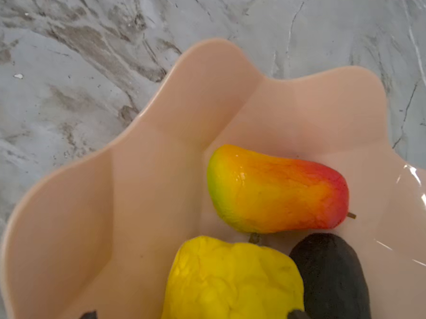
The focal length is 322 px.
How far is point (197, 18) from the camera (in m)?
0.23
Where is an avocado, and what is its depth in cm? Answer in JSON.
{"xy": [332, 282], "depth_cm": 16.2}
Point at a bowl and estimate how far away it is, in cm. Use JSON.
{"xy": [90, 209], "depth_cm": 12.5}
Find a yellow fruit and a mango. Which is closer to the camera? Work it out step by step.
Yellow fruit: at (233, 308), depth ≈ 12.4 cm
Mango: at (278, 189), depth ≈ 15.5 cm
Depths: 12.4 < 15.5
Answer: yellow fruit
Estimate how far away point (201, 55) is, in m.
0.14
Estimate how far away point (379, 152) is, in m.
0.19
